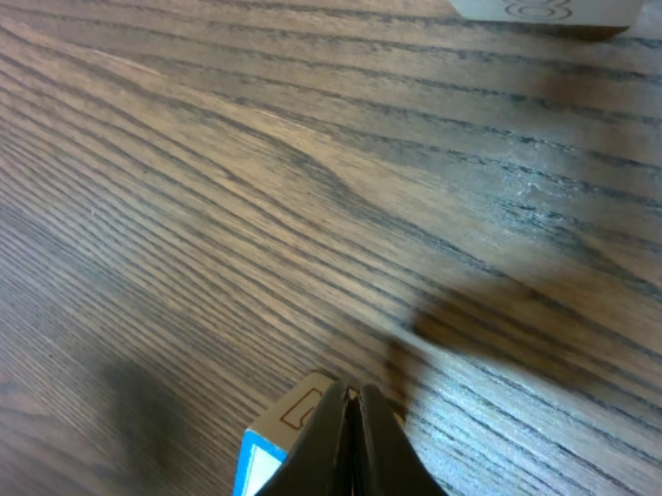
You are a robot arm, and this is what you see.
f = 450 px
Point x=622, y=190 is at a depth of 83 millimeters.
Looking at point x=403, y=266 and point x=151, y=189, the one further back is point x=151, y=189.
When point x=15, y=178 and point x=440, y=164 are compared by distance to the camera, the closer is point x=440, y=164.
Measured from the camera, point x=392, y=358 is 115 millimeters away.
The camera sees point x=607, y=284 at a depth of 87 millimeters.
